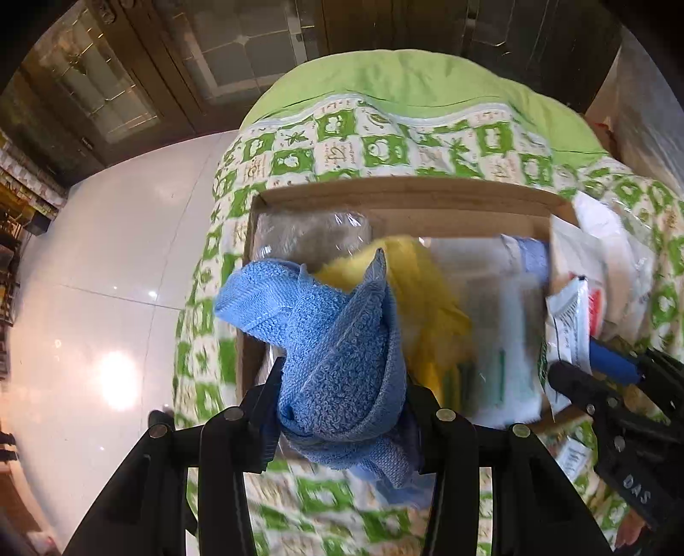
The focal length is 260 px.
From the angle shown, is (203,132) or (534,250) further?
(203,132)

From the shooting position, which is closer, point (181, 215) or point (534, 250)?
point (534, 250)

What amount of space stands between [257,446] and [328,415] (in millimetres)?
23

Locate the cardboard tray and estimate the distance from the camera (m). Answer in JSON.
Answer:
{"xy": [406, 192], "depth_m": 0.204}

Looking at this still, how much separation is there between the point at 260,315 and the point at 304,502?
17.5cm

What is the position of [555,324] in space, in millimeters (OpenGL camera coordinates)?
(116, -16, -105)

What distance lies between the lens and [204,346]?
214 mm

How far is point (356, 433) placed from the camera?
70 mm

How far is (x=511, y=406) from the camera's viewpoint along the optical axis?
0.512ft

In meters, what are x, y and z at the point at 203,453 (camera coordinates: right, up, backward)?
(-0.036, -0.042, -0.053)

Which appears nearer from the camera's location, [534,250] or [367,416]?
[367,416]

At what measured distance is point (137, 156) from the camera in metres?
1.05

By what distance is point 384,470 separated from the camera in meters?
0.09

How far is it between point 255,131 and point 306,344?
313 mm

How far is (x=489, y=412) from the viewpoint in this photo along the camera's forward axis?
0.521ft

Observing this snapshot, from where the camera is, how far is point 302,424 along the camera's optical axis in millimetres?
74

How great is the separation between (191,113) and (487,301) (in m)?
1.29

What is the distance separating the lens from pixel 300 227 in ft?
0.64

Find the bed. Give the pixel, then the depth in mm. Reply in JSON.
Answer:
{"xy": [410, 94], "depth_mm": 262}
